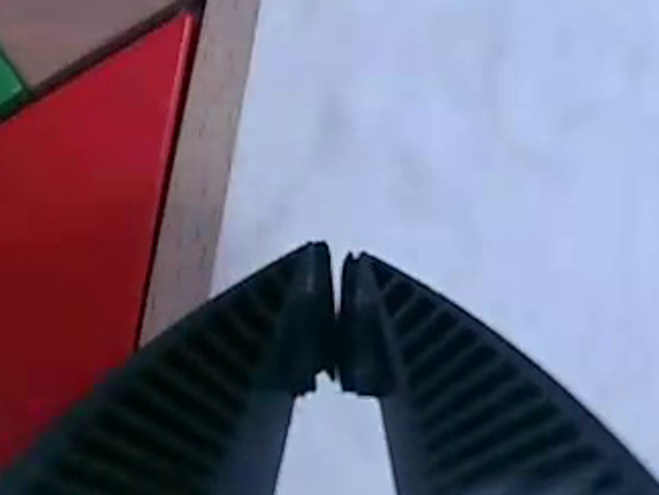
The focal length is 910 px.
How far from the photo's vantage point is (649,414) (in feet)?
0.57

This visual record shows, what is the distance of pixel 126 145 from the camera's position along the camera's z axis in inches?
6.65

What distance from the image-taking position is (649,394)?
174 millimetres

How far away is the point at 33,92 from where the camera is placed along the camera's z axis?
169 mm

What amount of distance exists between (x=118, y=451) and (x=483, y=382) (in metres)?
0.04

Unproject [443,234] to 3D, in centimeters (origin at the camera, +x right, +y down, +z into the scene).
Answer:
(2.2, -0.3, 17.8)

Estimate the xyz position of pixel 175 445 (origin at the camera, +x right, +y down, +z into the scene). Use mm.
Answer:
(-16, 20, 97)

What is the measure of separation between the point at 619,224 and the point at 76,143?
0.347ft

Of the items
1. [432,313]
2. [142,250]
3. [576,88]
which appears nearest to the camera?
[432,313]

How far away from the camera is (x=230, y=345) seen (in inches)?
4.47

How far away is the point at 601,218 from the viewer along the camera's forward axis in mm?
181

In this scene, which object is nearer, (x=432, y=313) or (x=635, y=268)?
(x=432, y=313)

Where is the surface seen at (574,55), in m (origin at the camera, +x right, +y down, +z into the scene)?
(0.052, -0.041, 0.189)

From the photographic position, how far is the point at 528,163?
0.18 m

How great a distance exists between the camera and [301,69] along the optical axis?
0.18 metres

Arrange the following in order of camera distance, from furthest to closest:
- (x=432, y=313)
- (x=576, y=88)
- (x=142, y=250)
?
1. (x=576, y=88)
2. (x=142, y=250)
3. (x=432, y=313)

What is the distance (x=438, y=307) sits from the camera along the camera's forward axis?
0.390ft

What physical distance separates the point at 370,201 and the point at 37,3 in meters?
0.07

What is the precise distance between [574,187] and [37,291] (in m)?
0.10

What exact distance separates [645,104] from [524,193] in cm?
3.5

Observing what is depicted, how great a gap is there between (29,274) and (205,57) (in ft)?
0.17

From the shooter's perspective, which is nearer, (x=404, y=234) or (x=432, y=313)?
(x=432, y=313)

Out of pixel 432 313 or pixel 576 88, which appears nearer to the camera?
pixel 432 313
